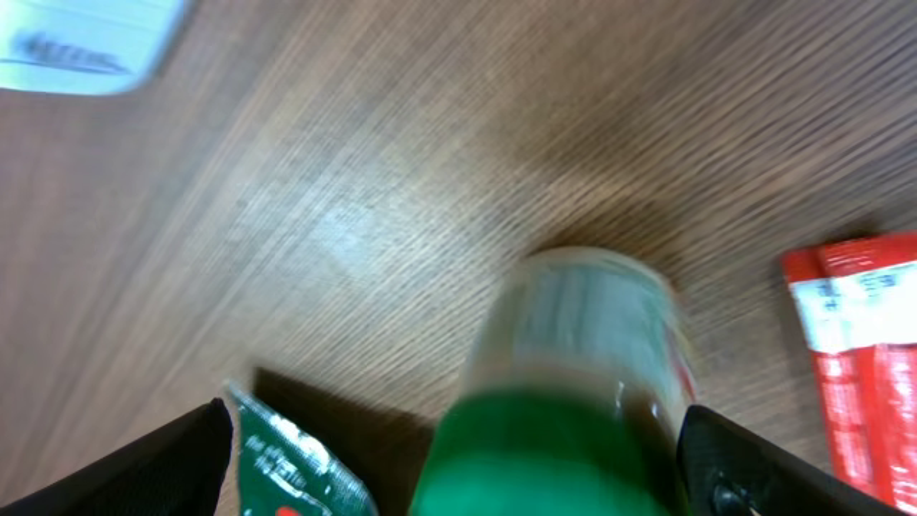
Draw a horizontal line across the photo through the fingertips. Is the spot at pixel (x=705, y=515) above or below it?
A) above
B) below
B
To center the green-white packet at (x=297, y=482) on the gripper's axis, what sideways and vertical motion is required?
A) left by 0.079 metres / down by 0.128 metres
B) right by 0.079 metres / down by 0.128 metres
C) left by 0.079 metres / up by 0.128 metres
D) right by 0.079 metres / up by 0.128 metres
A
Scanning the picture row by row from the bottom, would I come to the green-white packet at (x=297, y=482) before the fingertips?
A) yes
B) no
A
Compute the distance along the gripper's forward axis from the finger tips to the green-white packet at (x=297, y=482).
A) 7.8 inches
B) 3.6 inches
B
